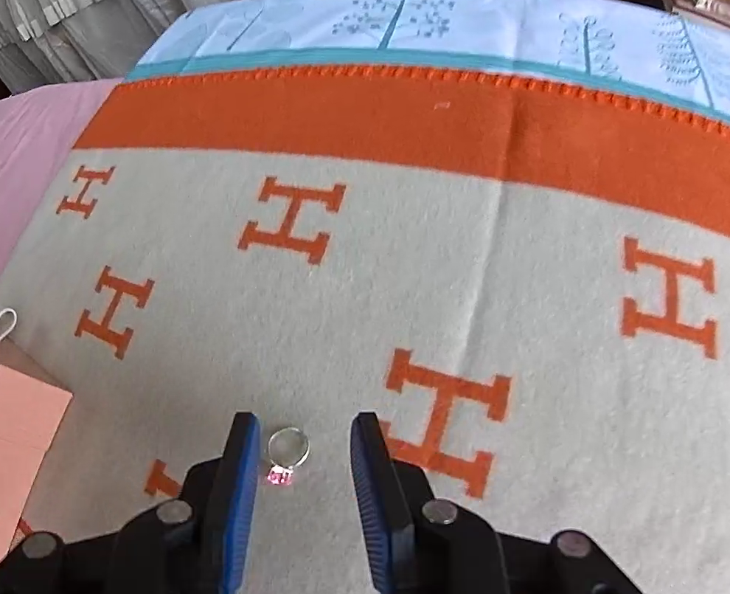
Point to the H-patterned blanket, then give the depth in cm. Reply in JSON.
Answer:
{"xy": [523, 316], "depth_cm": 16.4}

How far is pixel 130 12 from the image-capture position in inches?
38.80

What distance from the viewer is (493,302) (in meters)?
0.169

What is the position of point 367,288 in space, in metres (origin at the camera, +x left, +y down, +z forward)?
(-0.001, -0.003, 0.184)

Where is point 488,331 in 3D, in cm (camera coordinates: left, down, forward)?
(-4.7, 1.3, 16.5)

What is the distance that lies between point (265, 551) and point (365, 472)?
83 mm

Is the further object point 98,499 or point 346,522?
point 98,499

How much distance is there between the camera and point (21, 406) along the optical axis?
0.165 meters

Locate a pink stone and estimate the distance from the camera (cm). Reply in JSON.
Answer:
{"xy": [279, 475], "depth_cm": 15.7}

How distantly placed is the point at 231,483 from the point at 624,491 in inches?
5.13

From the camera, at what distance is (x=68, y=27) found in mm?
1032

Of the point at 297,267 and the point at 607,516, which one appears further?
the point at 297,267

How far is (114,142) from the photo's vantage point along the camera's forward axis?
28.1 centimetres

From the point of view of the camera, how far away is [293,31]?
0.950 ft

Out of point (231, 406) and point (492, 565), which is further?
point (231, 406)

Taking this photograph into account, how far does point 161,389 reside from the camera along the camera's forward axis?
0.185 m

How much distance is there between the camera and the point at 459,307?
0.563 ft

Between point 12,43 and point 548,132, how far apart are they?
2.044m

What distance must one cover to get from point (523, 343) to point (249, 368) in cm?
10.9
